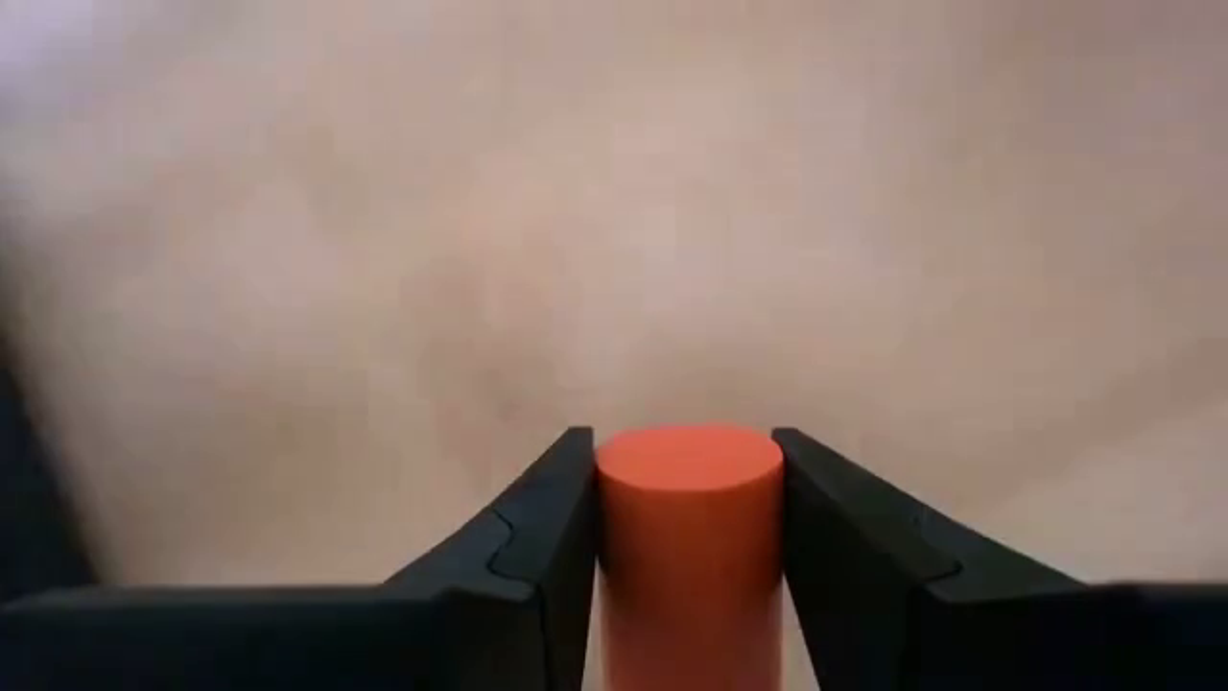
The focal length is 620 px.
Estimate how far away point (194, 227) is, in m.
0.204
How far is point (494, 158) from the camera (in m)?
0.187
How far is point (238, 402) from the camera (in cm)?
20.0
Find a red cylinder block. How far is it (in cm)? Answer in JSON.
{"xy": [693, 517], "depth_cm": 8.1}
